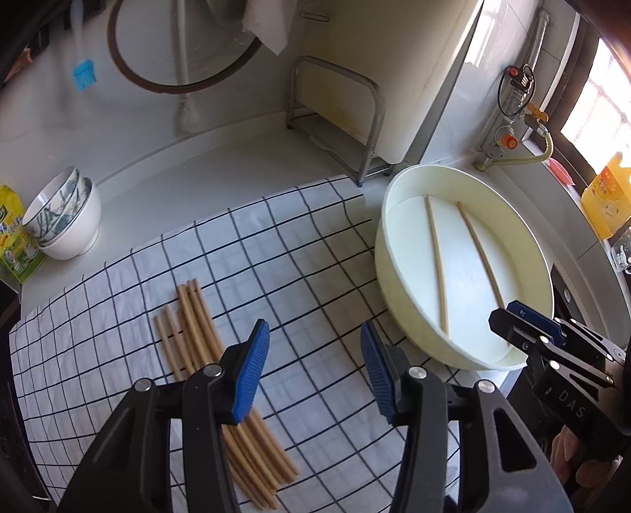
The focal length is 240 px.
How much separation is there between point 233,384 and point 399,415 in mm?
54

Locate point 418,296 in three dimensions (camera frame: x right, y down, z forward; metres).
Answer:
(0.116, 0.036, 0.253)

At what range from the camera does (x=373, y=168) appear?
36.3 cm

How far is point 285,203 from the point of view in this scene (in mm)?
299

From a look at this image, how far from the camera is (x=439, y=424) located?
48 millimetres

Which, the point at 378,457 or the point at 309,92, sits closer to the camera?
the point at 378,457

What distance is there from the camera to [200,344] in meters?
0.217

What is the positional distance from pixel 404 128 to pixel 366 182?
0.128 meters

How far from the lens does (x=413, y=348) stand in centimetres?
24.5

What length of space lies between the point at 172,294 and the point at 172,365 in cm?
8.3

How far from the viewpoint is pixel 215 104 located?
0.318m

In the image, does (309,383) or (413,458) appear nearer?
(413,458)

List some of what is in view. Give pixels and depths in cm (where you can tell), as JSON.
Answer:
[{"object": "cutting board", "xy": [355, 118], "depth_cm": 29.9}, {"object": "checked cloth", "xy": [300, 276], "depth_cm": 27.5}, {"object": "basin", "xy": [385, 272], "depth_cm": 23.1}, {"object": "yellow packet", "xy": [12, 237]}, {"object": "yellow bottle", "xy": [607, 193]}]

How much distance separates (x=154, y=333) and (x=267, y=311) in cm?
13.5

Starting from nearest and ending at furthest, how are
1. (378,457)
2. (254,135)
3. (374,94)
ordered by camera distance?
(378,457), (374,94), (254,135)

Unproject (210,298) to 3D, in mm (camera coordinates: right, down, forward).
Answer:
(-116, 38, 250)

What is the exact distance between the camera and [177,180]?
33.9 centimetres

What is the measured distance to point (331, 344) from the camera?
0.241 meters
